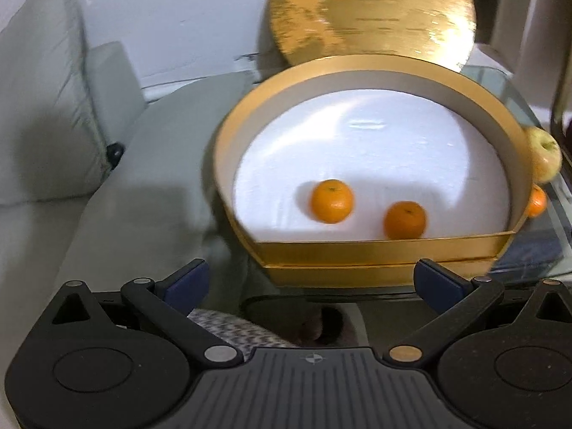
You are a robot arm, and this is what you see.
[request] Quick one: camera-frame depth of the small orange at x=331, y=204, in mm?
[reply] 315 mm.
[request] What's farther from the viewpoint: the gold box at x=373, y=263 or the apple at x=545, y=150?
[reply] The apple.
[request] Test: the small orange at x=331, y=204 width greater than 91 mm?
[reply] Nope.
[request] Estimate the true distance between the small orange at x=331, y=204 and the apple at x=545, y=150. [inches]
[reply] 11.1 in.
